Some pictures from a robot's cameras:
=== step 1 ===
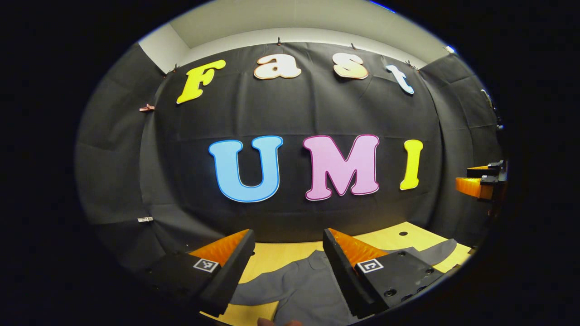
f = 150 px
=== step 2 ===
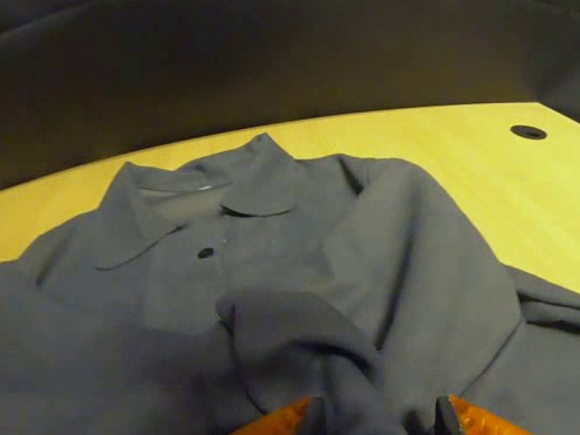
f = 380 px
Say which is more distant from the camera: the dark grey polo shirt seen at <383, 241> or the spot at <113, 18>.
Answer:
The spot at <113, 18>.
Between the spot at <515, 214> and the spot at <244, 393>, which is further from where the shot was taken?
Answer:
The spot at <515, 214>.
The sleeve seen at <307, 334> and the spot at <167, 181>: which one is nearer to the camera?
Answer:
The sleeve seen at <307, 334>.
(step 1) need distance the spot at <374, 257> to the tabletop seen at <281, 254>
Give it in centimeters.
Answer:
Roughly 69.0 centimeters.
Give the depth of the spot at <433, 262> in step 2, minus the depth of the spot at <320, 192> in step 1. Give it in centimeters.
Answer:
-39.4 centimeters.
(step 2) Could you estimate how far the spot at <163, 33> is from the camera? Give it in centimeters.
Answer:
Roughly 39.1 centimeters.
